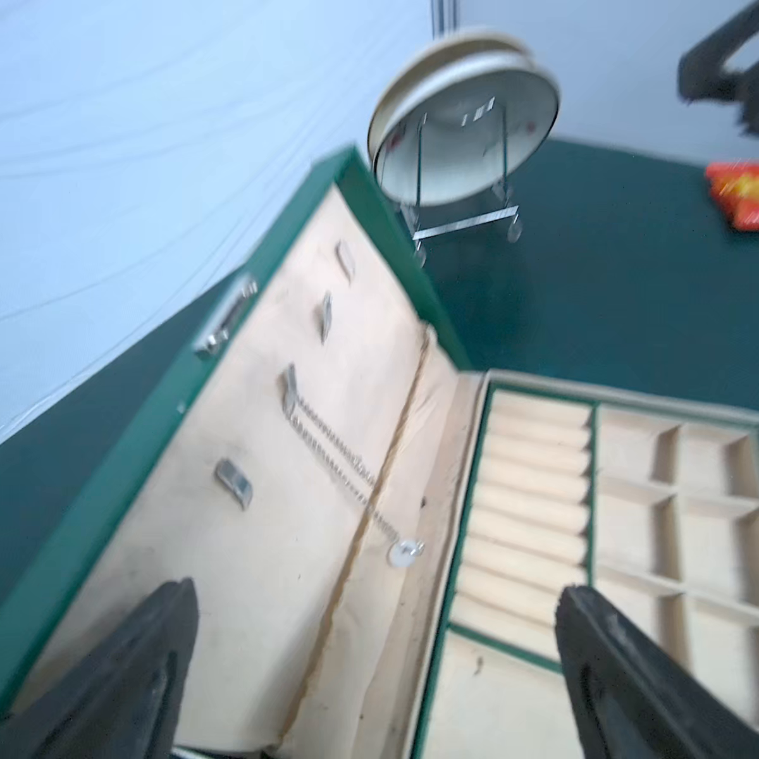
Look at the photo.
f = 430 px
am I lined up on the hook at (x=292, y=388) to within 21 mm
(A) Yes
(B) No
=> (B) No
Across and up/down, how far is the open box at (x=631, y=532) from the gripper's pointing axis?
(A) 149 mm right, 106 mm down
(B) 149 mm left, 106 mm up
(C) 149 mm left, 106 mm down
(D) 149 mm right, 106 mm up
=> (A) 149 mm right, 106 mm down
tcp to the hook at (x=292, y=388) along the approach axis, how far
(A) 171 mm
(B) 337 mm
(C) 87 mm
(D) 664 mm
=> (C) 87 mm
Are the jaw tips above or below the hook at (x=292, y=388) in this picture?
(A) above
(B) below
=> (B) below
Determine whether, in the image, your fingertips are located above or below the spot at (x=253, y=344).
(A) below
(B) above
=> (A) below
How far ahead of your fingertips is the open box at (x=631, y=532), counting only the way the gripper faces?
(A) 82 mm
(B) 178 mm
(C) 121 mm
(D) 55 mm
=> (C) 121 mm
